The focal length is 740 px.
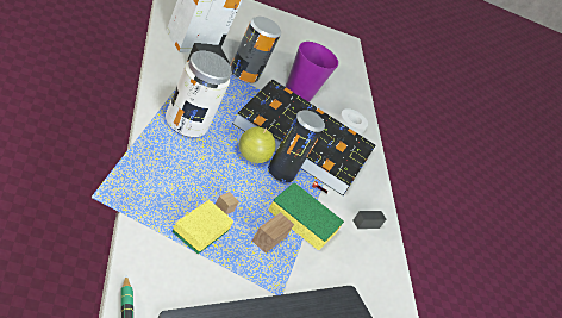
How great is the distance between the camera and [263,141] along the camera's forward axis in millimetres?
1311

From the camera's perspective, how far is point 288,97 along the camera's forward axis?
1504 millimetres

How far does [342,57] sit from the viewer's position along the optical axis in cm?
177.5

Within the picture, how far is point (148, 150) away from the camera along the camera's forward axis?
49.39 inches

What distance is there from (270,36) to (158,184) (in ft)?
1.367

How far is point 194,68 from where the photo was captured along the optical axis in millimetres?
1245

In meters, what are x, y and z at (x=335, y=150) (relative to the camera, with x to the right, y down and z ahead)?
(0.103, -0.016, 1.434)

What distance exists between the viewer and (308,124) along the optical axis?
4.147ft

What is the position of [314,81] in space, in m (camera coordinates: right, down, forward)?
(0.068, -0.156, 1.520)

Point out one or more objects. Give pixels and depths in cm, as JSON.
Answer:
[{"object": "block", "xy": [273, 232], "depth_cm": 118.2}, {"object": "can", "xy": [255, 49], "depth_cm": 147.6}, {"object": "box", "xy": [206, 5], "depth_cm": 145.6}, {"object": "jar", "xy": [198, 93], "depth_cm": 125.9}]

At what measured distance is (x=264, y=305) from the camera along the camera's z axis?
3.587 ft

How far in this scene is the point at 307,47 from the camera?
1.554 m
